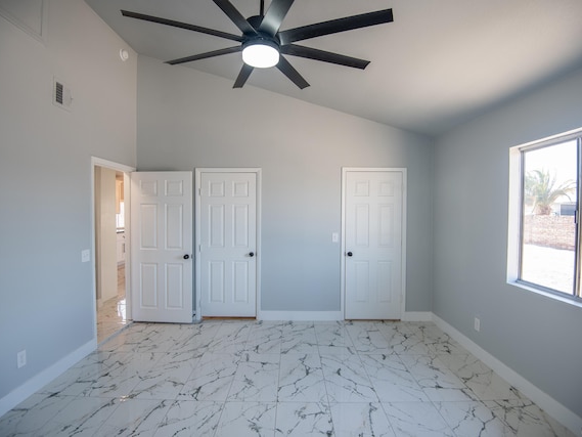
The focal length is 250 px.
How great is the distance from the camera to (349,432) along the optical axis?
5.56 ft

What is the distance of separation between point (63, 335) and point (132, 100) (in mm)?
2831

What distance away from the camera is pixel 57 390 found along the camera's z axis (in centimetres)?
204

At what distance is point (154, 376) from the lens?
2.23 m

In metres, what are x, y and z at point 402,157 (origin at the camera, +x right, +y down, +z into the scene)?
(1.54, -0.85, 3.44)

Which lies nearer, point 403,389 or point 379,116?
point 403,389

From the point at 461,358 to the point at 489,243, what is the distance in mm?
1237

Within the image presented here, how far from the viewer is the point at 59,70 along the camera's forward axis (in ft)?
7.25

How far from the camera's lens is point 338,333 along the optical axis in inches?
122

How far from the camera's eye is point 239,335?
3012 millimetres

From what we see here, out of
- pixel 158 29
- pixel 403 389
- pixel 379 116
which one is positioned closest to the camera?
pixel 403 389

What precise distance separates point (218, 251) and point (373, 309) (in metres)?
2.33

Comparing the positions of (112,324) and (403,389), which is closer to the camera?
(403,389)

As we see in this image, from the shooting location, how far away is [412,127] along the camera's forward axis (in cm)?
328

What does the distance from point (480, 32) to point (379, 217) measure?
2204 millimetres

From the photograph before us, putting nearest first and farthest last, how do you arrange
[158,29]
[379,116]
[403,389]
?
[403,389], [158,29], [379,116]

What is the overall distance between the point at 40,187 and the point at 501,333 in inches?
171

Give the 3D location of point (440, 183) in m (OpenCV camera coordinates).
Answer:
(1.99, -0.47, 3.32)

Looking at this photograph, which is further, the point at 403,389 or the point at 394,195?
the point at 394,195

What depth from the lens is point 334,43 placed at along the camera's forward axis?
83.0 inches

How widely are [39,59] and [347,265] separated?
12.4ft

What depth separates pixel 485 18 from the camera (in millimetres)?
1523

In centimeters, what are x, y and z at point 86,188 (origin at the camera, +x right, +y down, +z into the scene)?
(-214, -31, 253)
